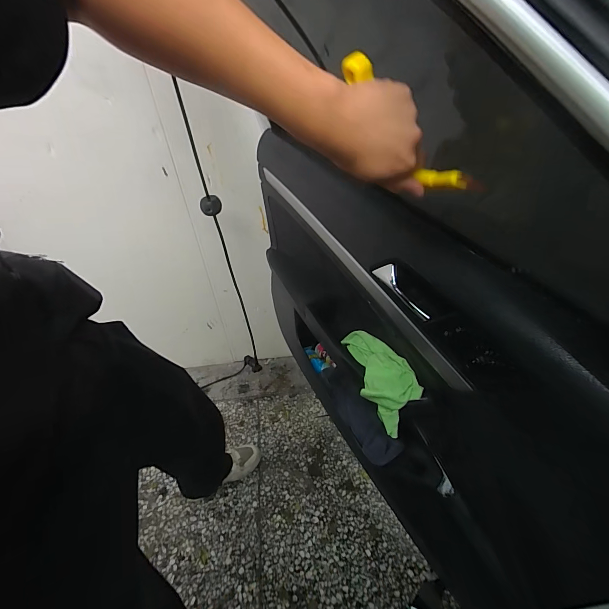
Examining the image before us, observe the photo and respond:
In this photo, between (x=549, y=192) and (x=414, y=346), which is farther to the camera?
(x=414, y=346)

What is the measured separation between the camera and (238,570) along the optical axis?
927mm

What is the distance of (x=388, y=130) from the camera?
27.6 cm

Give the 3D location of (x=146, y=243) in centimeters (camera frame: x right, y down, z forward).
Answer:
(-54.0, -20.7, 109.7)

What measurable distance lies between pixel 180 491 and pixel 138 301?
2.301 feet

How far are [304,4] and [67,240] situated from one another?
1003 millimetres

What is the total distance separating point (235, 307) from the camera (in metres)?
1.283

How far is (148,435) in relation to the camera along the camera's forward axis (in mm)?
625

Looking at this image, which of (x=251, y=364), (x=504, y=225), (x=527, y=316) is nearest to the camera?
(x=527, y=316)

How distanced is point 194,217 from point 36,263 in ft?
1.952

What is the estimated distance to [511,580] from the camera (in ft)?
1.441

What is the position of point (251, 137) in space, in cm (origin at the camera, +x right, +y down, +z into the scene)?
(-14.6, -46.4, 89.1)

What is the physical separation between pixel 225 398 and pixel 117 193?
2.801 feet

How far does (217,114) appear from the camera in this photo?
0.849m

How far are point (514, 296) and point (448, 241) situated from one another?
10.7 centimetres

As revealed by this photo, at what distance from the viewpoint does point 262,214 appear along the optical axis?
1.057 metres

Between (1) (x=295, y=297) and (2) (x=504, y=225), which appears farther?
(1) (x=295, y=297)

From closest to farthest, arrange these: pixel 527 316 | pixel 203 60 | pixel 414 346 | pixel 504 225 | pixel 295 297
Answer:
1. pixel 203 60
2. pixel 527 316
3. pixel 504 225
4. pixel 414 346
5. pixel 295 297

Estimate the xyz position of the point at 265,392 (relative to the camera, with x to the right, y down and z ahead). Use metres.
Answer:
(-0.163, 0.370, 1.359)

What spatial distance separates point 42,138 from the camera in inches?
33.08

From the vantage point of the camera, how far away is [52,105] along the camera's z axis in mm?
790

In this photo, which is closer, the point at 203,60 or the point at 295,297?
the point at 203,60

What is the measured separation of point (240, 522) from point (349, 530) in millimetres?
337
